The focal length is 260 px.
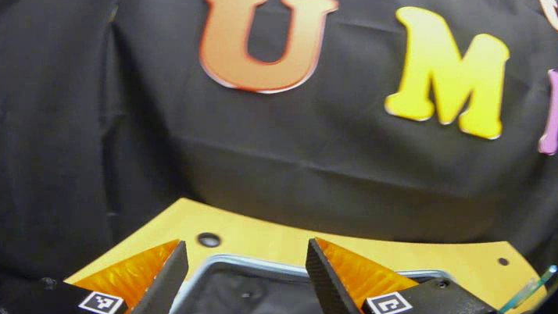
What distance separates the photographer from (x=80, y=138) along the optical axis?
0.471 m

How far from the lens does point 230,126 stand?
0.523 m

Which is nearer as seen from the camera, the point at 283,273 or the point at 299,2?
the point at 283,273

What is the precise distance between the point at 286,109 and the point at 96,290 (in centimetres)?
47.5

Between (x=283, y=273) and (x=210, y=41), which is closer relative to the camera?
(x=283, y=273)

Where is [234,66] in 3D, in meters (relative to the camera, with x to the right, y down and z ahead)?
(-0.092, -0.220, 0.490)

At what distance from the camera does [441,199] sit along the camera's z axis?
504 millimetres

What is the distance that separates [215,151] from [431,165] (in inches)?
19.37

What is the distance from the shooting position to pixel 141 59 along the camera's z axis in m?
0.491

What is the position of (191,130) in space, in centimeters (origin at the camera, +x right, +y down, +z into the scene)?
(-19.8, -6.6, 53.5)

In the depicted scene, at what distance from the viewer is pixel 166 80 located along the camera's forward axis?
0.507 meters

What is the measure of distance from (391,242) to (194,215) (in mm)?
469

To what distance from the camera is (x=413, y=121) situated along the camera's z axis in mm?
468

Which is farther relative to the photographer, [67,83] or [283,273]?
[67,83]

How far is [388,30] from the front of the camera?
425 millimetres

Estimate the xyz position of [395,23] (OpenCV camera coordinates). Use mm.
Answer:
(260, -316, 417)

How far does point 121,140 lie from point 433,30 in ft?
2.702

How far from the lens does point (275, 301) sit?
0.893 feet

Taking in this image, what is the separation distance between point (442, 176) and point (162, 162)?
0.679m

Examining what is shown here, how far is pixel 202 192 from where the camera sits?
581mm

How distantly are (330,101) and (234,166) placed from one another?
0.262 metres
